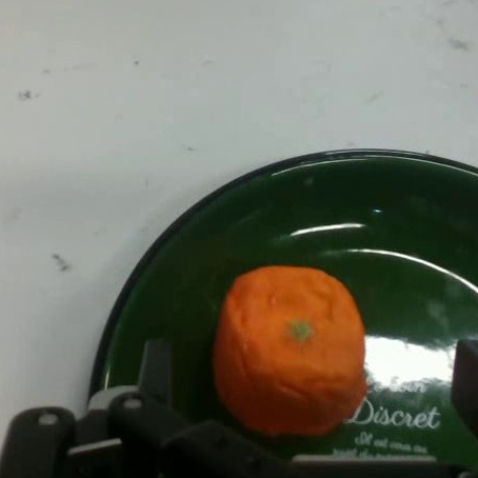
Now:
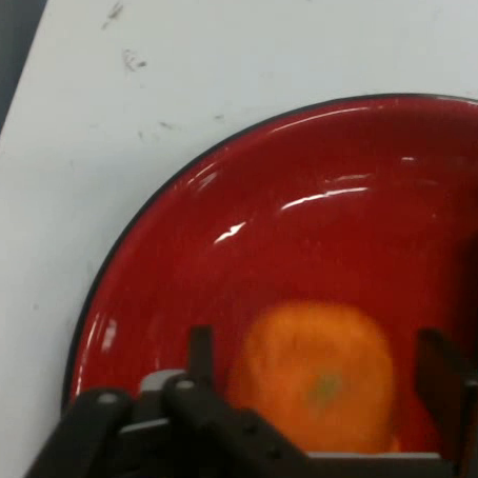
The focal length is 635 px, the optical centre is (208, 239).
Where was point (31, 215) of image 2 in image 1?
out of view
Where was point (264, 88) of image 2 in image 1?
out of view
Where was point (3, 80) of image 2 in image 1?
out of view
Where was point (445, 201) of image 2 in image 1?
out of view
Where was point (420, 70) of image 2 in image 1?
out of view
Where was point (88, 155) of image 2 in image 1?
out of view
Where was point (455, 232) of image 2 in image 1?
out of view
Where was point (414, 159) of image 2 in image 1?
out of view
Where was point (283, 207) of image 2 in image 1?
out of view
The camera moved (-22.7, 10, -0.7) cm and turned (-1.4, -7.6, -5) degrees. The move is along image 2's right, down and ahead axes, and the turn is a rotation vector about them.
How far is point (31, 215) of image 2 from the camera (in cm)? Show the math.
In image 1: out of view, so can't triangulate
Depth by eye: about 29.7 cm
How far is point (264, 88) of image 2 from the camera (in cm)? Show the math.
In image 1: out of view, so can't triangulate
Depth by eye: about 31.2 cm
